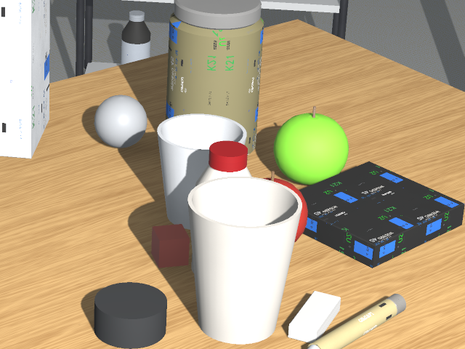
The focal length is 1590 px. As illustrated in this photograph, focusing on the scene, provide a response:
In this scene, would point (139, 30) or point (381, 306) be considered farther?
point (139, 30)

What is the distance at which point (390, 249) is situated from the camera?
4.285 ft

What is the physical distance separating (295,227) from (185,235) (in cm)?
15.1

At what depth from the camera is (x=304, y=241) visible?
1.333m

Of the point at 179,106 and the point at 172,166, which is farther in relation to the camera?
the point at 179,106

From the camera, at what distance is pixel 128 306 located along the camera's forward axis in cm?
117.3

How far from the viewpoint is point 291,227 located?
3.761ft

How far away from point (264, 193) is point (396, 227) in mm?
166

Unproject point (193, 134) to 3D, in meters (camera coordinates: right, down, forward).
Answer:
(-0.033, -0.035, 1.365)

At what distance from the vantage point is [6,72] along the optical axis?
1.413 metres

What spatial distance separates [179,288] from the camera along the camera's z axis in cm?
125.2

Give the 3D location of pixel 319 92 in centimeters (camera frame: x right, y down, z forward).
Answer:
(8.9, -8.4, 162.6)

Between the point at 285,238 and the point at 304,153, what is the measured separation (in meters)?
0.258

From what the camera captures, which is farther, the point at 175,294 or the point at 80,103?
the point at 80,103

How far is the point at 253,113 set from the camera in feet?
4.774

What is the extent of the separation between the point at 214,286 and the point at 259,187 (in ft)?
0.289

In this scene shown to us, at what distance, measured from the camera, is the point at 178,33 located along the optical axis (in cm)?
141.4
